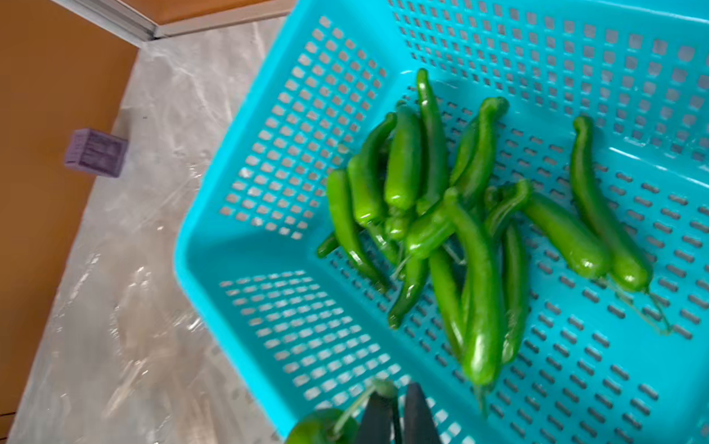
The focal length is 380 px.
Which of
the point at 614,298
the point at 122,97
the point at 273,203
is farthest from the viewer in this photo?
the point at 122,97

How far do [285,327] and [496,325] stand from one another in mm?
143

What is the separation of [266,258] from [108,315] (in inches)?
13.73

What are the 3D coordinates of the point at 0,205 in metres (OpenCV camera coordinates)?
(-0.518, -0.027, 0.624)

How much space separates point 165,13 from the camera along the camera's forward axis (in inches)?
26.02

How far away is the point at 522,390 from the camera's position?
0.776 ft

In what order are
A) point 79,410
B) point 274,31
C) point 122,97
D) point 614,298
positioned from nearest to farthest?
point 614,298 → point 274,31 → point 79,410 → point 122,97

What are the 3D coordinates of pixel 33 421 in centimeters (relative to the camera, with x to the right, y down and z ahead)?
(-45.1, 26.1, 61.9)

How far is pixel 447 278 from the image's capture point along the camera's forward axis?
0.252 metres

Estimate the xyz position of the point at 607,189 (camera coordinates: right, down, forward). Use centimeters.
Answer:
(16.3, -1.9, 22.5)

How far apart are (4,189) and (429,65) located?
26.21 inches

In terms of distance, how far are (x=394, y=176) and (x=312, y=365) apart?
0.401 feet

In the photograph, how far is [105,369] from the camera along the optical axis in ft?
1.760

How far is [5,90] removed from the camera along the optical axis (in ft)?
1.994

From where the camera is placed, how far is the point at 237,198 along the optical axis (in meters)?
0.314

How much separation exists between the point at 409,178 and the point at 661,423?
0.186 m

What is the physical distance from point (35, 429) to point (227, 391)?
0.398 m

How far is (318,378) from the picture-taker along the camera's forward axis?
24.2 centimetres

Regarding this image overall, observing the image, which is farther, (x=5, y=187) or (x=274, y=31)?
(x=5, y=187)

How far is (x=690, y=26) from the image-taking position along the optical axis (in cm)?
13.4

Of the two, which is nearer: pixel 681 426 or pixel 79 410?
pixel 681 426

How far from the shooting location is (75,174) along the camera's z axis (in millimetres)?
673

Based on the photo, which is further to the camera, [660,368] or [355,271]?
[355,271]
